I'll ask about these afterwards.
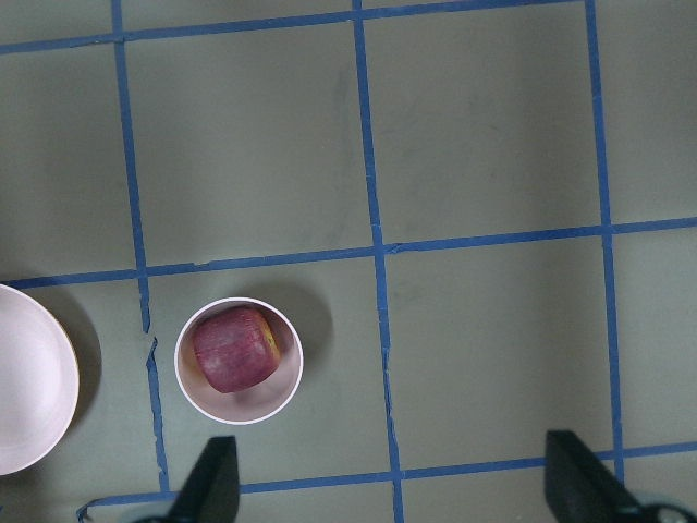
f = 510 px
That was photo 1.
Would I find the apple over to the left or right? left
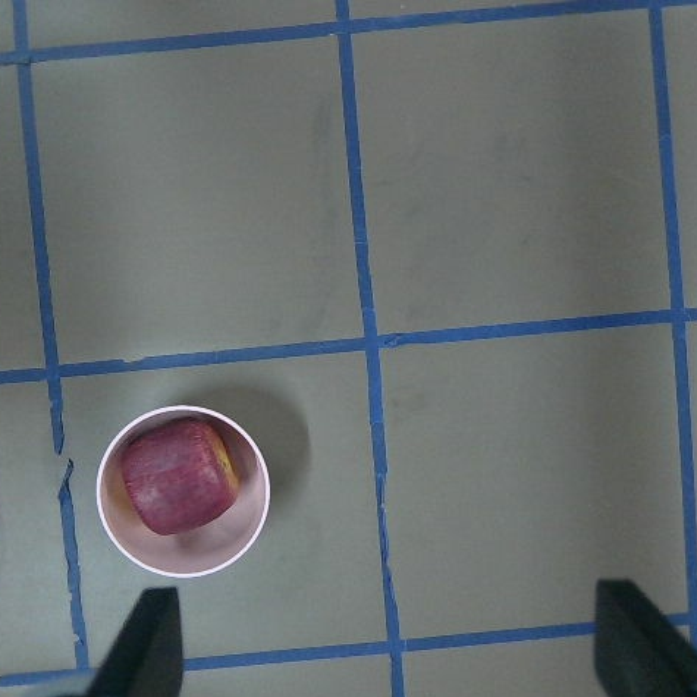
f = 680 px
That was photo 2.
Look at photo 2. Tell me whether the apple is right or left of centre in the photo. left
